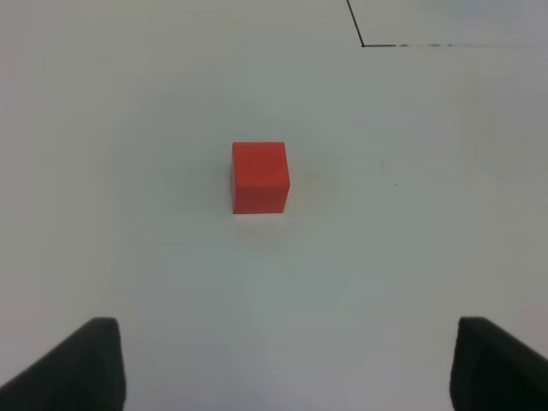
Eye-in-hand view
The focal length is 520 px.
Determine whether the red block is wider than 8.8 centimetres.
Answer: nope
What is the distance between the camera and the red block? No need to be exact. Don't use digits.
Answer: thirty-eight centimetres
